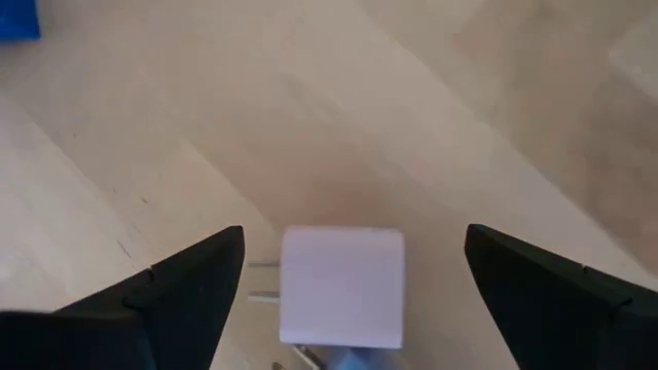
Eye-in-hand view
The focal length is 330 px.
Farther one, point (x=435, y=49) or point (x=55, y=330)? point (x=435, y=49)
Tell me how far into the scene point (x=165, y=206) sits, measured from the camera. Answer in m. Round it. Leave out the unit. 0.15
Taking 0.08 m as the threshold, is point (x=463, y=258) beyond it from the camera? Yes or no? yes
